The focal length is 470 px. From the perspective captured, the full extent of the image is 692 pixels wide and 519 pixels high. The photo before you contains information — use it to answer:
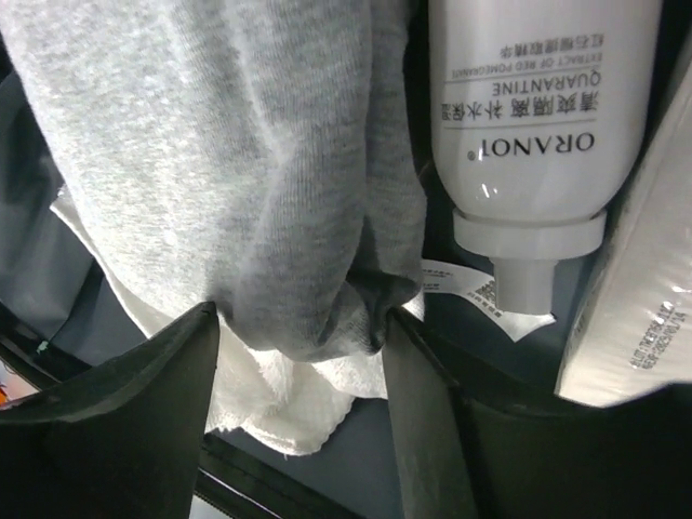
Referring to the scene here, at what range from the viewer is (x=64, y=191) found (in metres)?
0.24

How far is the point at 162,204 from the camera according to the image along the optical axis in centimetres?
13.7

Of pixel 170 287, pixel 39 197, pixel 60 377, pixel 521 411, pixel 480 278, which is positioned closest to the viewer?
pixel 521 411

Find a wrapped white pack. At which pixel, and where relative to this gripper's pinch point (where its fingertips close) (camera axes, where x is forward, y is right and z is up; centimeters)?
(678, 216), offset (-5.3, 8.5, 2.5)

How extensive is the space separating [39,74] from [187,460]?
4.76 inches

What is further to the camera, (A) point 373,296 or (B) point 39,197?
(B) point 39,197

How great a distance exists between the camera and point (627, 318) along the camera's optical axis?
12.0 cm

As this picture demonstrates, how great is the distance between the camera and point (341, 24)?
8.7 centimetres

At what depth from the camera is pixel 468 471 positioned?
0.230 ft

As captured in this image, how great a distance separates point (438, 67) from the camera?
0.10 m

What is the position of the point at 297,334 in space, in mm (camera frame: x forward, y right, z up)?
(124, -13, -20)

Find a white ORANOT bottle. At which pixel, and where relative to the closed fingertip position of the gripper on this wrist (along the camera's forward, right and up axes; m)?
(536, 108), offset (-0.055, 0.058, 0.046)

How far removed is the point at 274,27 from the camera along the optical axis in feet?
0.29

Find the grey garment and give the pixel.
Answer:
(202, 151)

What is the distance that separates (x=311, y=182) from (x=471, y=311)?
12.4cm

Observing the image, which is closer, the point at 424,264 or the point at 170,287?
the point at 170,287

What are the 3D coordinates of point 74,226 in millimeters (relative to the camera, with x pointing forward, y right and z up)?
(233, -145, 18)

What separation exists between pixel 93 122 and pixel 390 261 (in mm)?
98

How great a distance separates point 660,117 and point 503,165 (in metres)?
0.03

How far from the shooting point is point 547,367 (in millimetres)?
191
